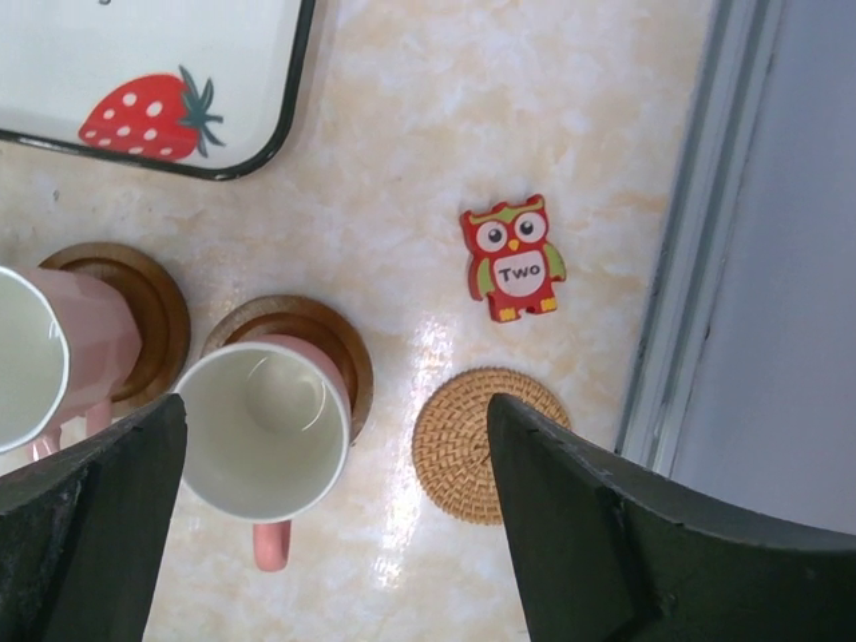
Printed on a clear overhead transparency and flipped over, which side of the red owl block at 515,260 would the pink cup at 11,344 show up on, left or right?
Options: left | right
right
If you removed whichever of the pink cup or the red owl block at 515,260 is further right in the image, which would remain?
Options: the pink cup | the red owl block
the pink cup
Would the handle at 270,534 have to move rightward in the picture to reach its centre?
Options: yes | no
yes
